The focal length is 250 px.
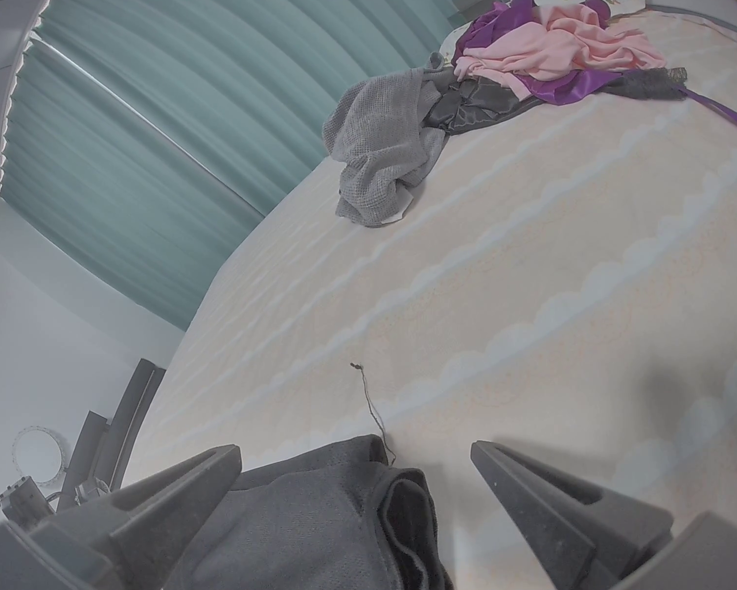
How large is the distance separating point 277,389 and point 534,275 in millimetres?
222

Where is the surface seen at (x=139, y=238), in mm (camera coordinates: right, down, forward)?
(-1711, -480, 1474)

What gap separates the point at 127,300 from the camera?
70.81 inches

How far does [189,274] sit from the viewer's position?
1.757 meters

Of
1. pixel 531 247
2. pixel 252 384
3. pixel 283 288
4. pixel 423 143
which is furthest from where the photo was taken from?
pixel 283 288

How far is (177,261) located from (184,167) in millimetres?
759

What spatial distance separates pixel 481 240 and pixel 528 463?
0.141m

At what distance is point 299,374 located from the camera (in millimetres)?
211

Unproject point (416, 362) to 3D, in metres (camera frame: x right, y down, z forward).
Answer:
(0.028, 0.039, 0.144)

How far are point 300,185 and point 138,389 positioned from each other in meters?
2.174

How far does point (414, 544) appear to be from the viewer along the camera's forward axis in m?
0.072

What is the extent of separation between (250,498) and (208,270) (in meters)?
2.026

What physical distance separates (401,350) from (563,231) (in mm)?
122

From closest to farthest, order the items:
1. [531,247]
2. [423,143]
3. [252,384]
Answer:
[531,247] → [252,384] → [423,143]

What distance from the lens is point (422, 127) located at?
31.1 centimetres

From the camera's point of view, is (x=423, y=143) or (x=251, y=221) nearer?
(x=423, y=143)

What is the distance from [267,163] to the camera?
1.319m

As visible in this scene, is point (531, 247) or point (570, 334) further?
point (531, 247)

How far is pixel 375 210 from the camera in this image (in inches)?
9.88

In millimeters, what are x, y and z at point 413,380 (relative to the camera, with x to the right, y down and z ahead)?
(26, 48, 138)

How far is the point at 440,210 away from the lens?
222 mm

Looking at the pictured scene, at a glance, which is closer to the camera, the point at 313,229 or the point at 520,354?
the point at 520,354

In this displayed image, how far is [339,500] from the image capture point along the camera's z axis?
0.099m
